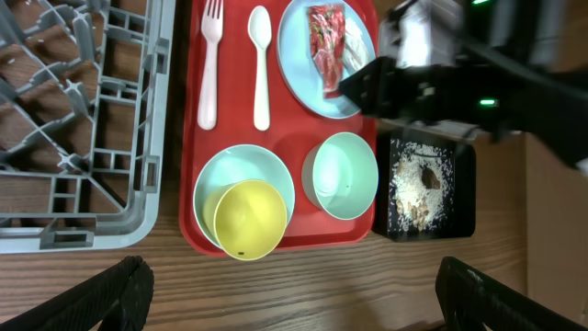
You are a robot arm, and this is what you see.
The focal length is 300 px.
- Project the fingertip-to-red tray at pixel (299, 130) vector onto the approach axis: how long is it (centimeters)?
- Roughly 32.9 cm.
- Within 4 cm, is the end effector aimed at the red tray? (Y/N)
- N.
